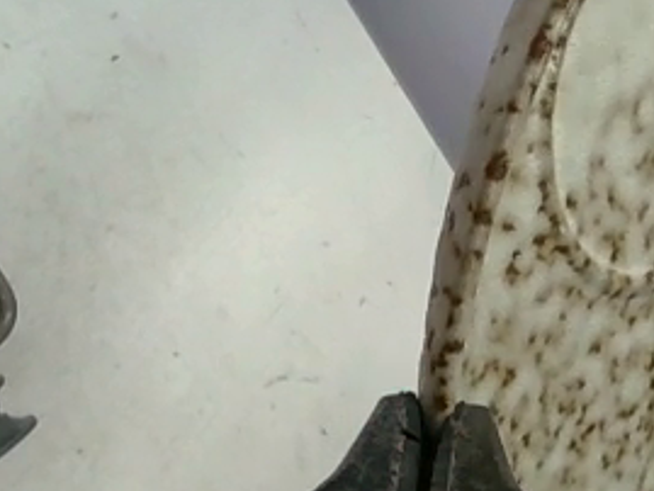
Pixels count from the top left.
### What's the z-distance of the point at [147, 292] from the camera (cm)? Format: JSON
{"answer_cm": 41.9}

### Tell me if the point at [200, 115] is nearer to the camera than 100 cm. Format: JSON
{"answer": true}

### How long would a straight line from the point at [83, 351] to the point at [110, 86] be (cm)? Format: JSON
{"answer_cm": 12.2}

### camera to the point at [110, 86] distance pls
I need it in cm. Format: JSON
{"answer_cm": 44.0}

### the point at [431, 205] or the point at [83, 351] nearer to camera
Format: JSON
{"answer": "point at [83, 351]"}

### What is the distance between the camera and the point at [613, 27] (cm)? Format: JSON
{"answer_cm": 15.7}

### In three-dimensional space, how far apart are the point at [147, 292] and the point at [431, 205] (cm)? Format: JSON
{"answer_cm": 23.2}

### Compute the depth of the point at [453, 283] in camera coordinates. I need it in cm. Format: JSON
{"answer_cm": 13.1}

